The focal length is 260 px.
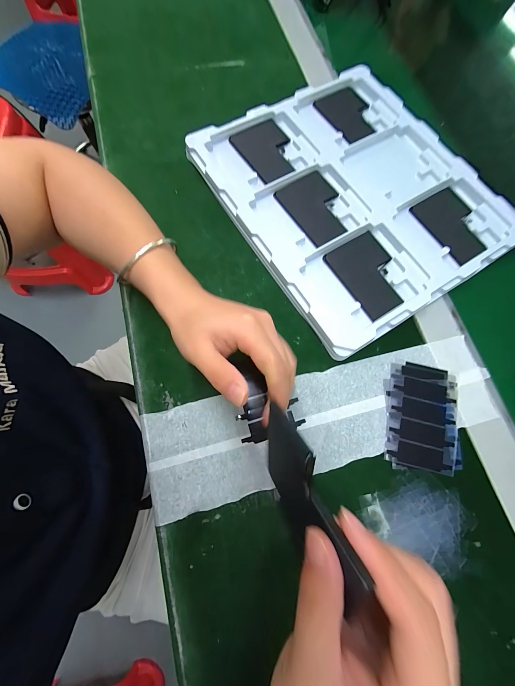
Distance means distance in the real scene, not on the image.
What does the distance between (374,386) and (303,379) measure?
0.073 metres

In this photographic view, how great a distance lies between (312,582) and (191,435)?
0.152 meters

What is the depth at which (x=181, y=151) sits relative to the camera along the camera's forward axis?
0.331 metres

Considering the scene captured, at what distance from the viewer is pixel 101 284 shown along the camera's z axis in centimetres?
105.6

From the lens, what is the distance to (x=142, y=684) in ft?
2.190

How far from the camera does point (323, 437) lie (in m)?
0.238

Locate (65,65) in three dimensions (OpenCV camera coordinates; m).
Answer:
(-0.544, -0.786, 0.771)

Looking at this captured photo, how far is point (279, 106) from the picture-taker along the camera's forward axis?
13.32 inches

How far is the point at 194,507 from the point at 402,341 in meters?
0.258

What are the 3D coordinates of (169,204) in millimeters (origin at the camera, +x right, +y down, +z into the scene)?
(-104, -164, 315)

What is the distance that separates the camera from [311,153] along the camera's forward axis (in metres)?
0.324

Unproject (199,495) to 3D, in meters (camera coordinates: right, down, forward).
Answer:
(-0.050, 0.134, 0.219)

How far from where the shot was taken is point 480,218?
301 mm

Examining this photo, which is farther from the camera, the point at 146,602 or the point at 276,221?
the point at 146,602

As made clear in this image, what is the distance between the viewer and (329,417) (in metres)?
0.243

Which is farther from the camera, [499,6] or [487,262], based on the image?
[499,6]

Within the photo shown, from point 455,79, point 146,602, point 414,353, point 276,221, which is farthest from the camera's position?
point 455,79

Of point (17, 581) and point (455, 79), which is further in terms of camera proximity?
point (455, 79)

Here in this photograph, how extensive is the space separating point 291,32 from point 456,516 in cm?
81.5

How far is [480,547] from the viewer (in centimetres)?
21.1

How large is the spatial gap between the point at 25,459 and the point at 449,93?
5.586 feet

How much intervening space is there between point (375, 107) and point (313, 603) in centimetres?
52.1

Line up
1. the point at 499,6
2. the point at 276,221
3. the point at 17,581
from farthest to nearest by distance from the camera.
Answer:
the point at 499,6, the point at 276,221, the point at 17,581
